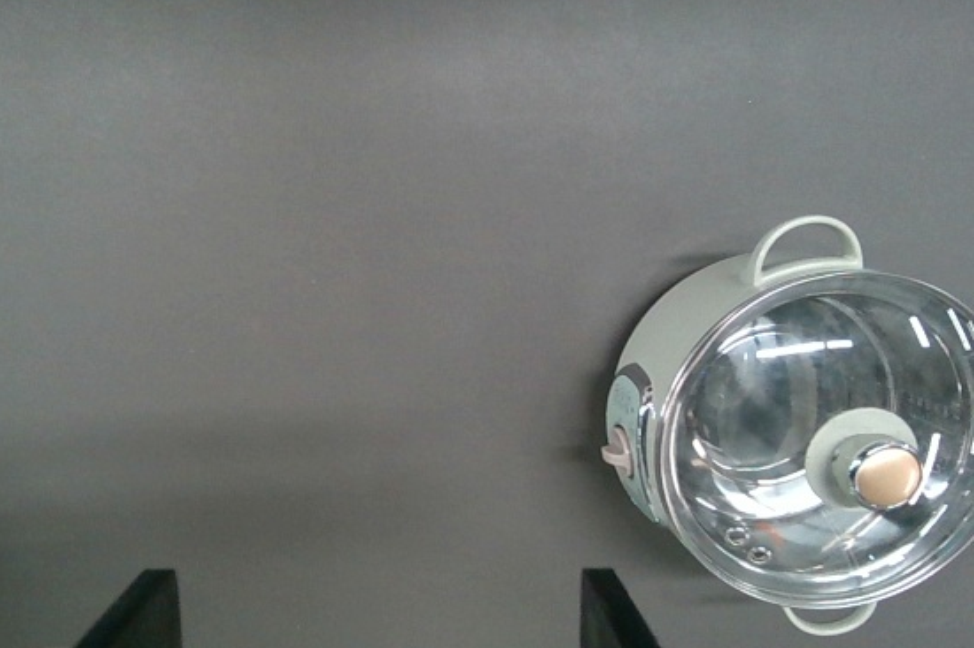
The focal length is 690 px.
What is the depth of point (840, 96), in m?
0.541
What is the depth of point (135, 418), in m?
0.608
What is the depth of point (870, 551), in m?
0.497
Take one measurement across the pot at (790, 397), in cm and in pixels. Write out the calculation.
True span ≈ 23.6 cm
Edges: (710, 570), (909, 278)
Span in the image = √((909 − 710)² + (570 − 278)²) = 353 px
